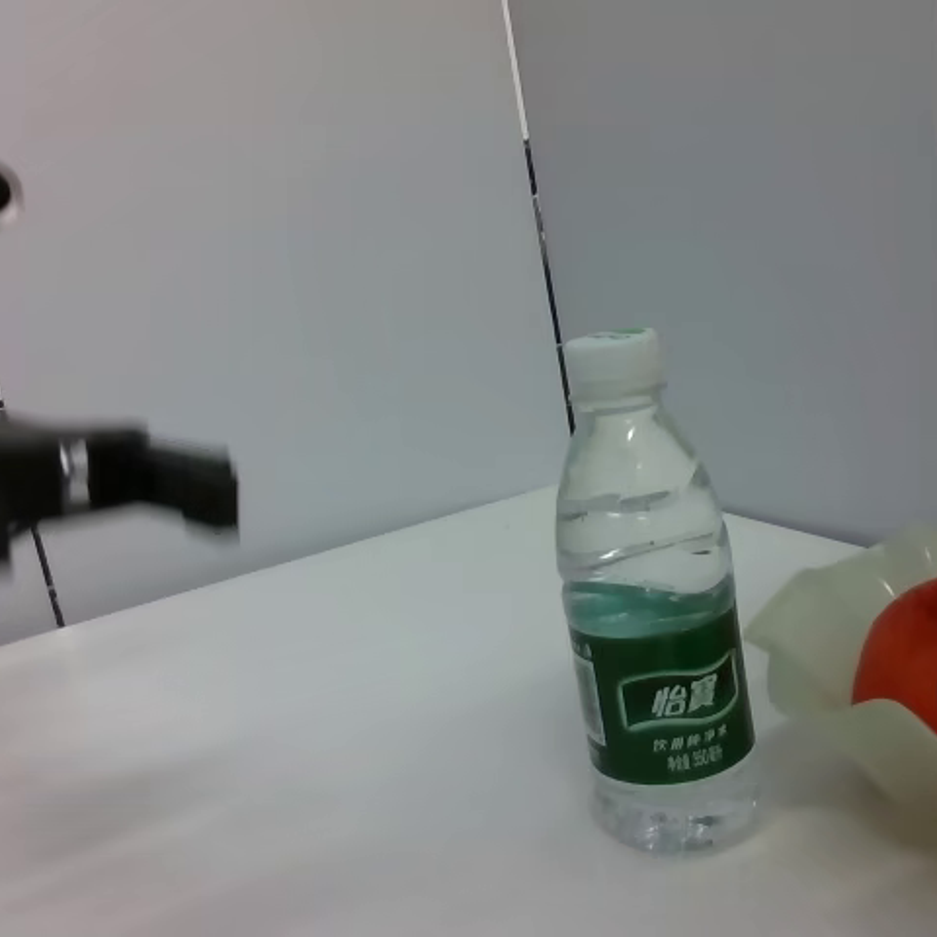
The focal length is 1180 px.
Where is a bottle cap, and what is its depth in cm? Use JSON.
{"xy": [613, 366], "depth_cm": 37.4}
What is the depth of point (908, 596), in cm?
43.3
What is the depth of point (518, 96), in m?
0.885
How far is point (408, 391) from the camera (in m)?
0.887
